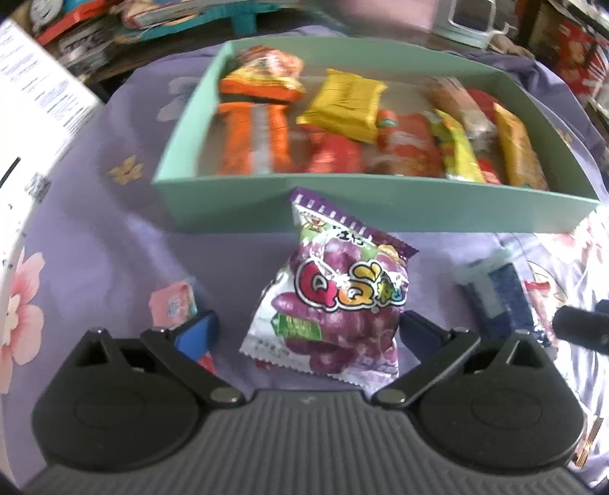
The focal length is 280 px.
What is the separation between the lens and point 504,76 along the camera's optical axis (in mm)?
272

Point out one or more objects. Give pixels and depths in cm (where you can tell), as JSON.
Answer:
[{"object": "green box", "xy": [381, 206], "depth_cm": 17.1}, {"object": "small pink packet", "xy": [171, 305]}, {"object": "purple flower cloth", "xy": [95, 244], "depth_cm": 18.9}, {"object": "orange pack", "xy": [255, 141], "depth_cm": 20.9}, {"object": "yellow pack", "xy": [343, 105], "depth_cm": 23.8}, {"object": "purple grape candy bag", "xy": [335, 301], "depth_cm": 13.4}]

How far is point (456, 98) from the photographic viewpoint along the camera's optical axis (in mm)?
251

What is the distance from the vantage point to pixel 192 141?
0.667 feet

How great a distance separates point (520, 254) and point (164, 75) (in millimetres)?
486

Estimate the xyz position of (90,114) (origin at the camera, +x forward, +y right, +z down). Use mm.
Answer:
(369, -402, -243)

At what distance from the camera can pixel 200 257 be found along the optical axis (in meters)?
0.184

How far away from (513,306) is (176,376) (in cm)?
19.5

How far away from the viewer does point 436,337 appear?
0.321 ft

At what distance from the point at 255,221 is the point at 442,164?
161mm

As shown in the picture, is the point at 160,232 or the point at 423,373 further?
the point at 160,232

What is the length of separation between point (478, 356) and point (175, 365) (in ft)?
0.316

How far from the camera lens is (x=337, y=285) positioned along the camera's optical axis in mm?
136

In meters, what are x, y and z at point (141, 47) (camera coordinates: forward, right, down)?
(0.393, -0.336, -0.400)

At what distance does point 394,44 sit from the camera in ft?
0.880

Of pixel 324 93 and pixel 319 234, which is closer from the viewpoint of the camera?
pixel 319 234

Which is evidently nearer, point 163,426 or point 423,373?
point 163,426

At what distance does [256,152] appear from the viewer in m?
0.204
